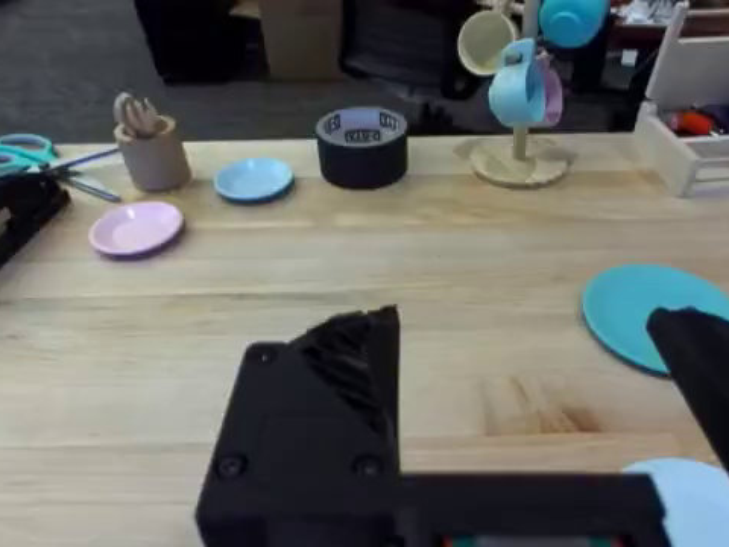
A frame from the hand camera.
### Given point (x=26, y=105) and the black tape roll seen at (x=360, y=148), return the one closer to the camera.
That would be the black tape roll seen at (x=360, y=148).

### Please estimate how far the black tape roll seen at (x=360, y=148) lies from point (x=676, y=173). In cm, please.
The distance is about 30.9 cm.

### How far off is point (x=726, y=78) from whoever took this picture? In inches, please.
The camera is 21.6 in from point (x=726, y=78).

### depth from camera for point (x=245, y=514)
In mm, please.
94 mm from the camera.

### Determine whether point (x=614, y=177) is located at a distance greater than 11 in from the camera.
Yes.

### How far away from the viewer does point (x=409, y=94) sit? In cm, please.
About 159.5 cm from the camera.

